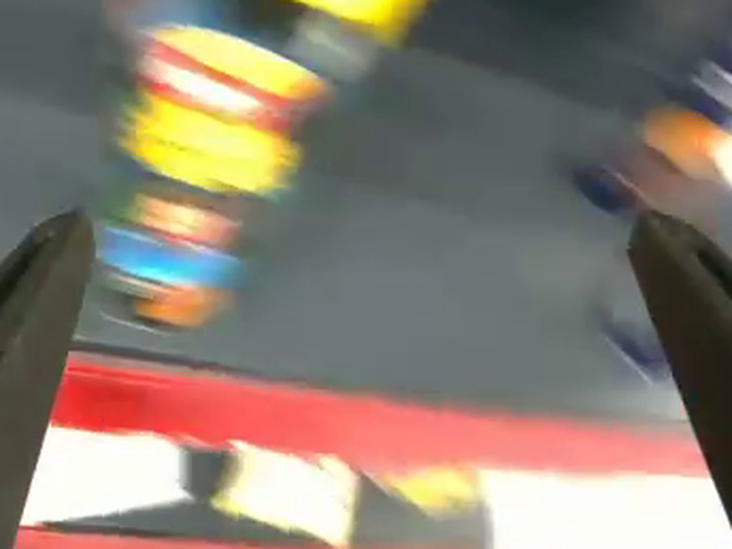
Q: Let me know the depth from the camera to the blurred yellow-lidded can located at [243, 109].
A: 208 millimetres
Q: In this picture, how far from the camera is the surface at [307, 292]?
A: 377 millimetres
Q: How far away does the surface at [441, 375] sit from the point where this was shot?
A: 390 millimetres
